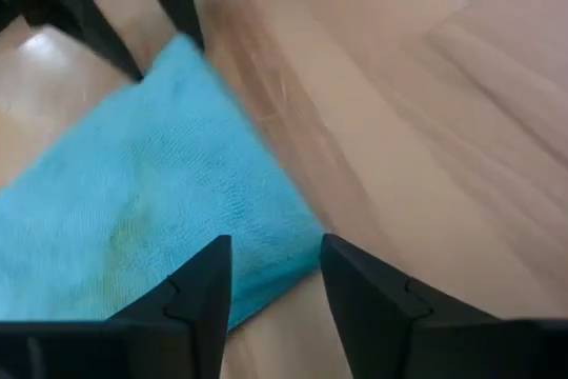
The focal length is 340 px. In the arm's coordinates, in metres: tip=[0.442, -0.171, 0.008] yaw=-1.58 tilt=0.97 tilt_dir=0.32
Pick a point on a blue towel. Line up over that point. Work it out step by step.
Blue towel: pixel (157, 178)
Where the gripper would land: (289, 261)
Error right in the picture ≈ -0.062 m
Error up in the picture ≈ 0.050 m
Picture right, in the arm's axes = (cos(yaw), sin(yaw)) = (cos(-1.58), sin(-1.58)) = (-0.009, -1.000)
Picture up, in the arm's axes = (-sin(yaw), cos(yaw)) = (1.000, -0.009)
Move = error right × picture right + error up × picture up = -0.062 × (-0.009, -1.000) + 0.050 × (1.000, -0.009) = (0.051, 0.062) m
New position = tip + move = (0.442, -0.171) + (0.051, 0.062) = (0.493, -0.109) m
Length of the move = √(0.051² + 0.062²) = 0.080 m
Lined up already (within 0.02 m)? 0.080 ≥ 0.02, so no
